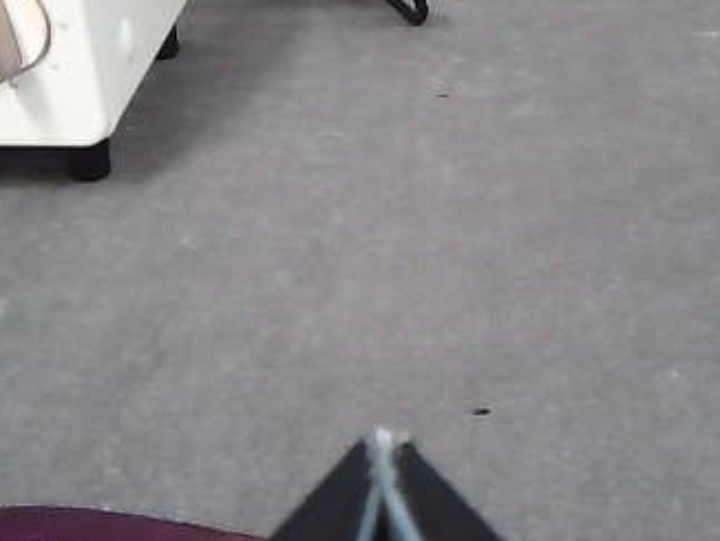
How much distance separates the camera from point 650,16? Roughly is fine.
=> 614 mm.
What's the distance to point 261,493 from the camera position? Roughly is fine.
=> 289 mm.
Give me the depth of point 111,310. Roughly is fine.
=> 365 mm.
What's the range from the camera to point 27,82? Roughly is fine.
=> 395 mm.
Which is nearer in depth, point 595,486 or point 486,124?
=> Point 595,486.
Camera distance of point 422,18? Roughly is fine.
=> 609 mm.
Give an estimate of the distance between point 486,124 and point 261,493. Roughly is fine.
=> 260 mm.
